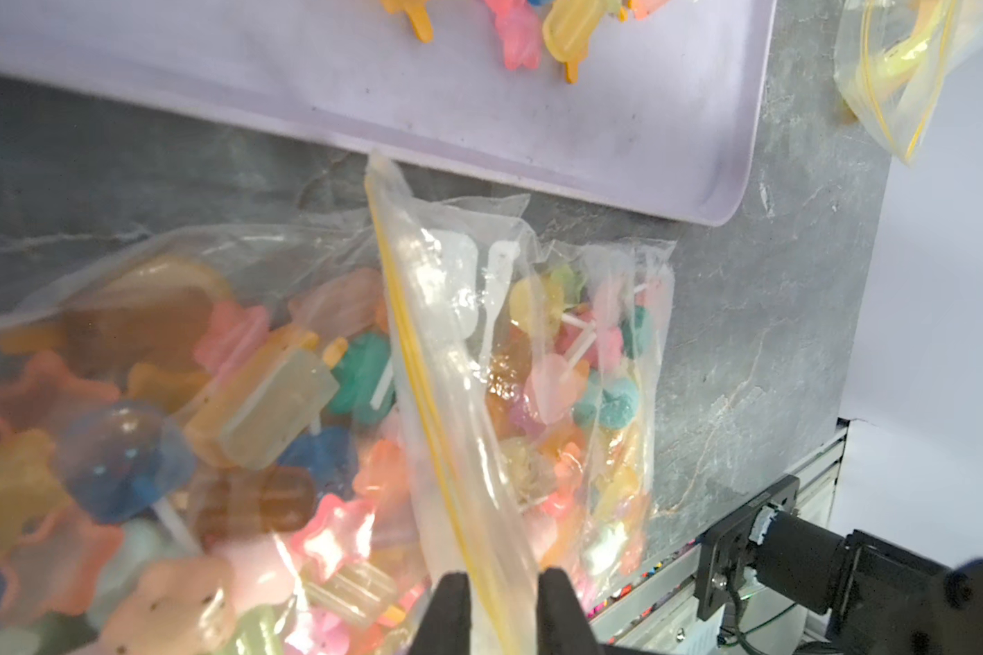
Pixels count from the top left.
The gap from the gripper tips to the ziploc bag seen at (925, 5) is around 430 millimetres.
The gap from the gripper tips to the lilac tray seen at (231, 23) is around 128 millimetres.
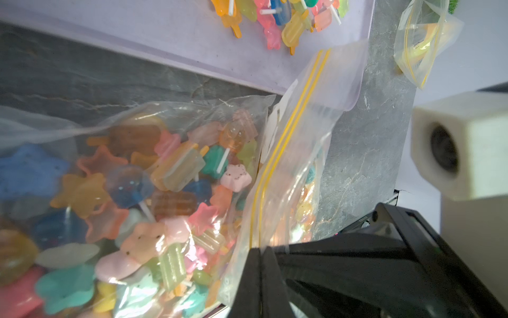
The gap from the gripper tips to the ziploc bag seen at (429, 29) is around 446 millimetres.
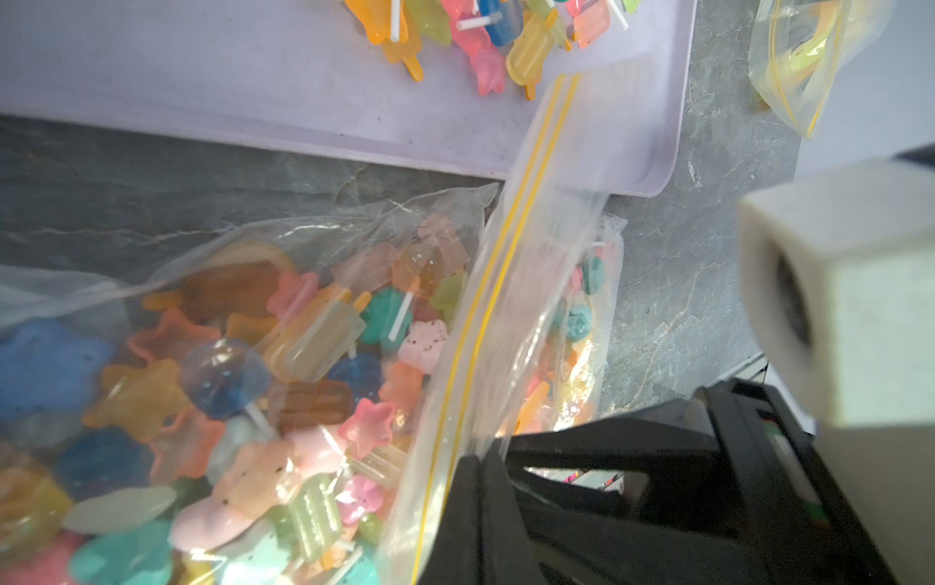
The gap from the gripper tips to the lilac tray seen at (271, 74) is around 131 millimetres.
